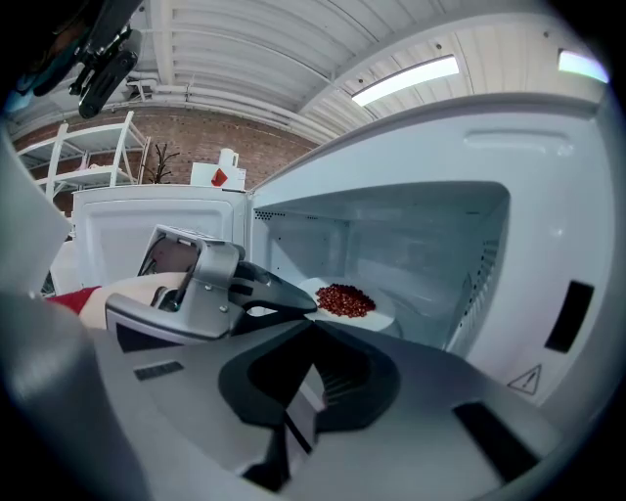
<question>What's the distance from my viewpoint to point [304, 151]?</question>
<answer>2.18 m</answer>
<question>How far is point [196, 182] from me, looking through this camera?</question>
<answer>1.04 m</answer>
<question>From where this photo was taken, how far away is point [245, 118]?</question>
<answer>1.57 m</answer>
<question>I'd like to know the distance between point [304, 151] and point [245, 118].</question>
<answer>1.05 m</answer>
